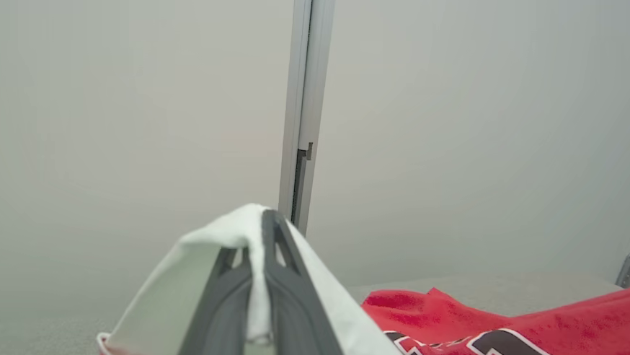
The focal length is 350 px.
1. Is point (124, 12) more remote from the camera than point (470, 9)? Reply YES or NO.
NO
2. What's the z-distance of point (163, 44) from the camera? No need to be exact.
0.53 metres
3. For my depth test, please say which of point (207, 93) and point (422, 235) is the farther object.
point (422, 235)
